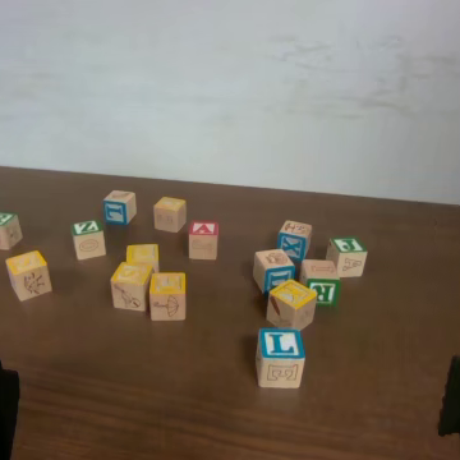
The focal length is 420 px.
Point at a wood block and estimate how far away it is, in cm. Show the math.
Pixel: (166, 295)
Opposite edges: (168, 274), (168, 320)
Size in the image = 320 − 274 = 46 px
True size ≈ 4.0 cm
Distance from the camera = focal length × true size ÷ size in the image = 420 × 4.0 ÷ 46 = 36.5 cm
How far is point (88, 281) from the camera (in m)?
0.414
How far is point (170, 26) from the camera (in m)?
0.538
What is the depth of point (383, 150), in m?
0.572
